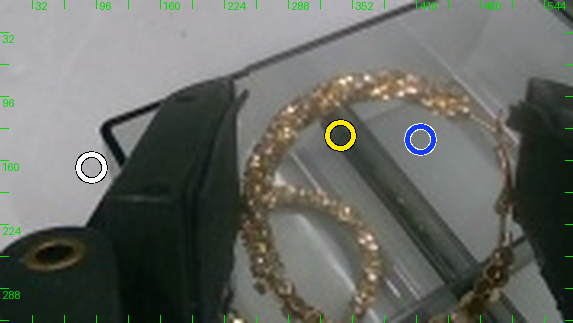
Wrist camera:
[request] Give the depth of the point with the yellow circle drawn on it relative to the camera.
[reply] 19.2 centimetres
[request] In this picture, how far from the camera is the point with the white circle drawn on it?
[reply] 19.3 centimetres
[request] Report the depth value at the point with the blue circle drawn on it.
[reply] 20.6 centimetres
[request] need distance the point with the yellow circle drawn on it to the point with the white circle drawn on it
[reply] 6.9 centimetres
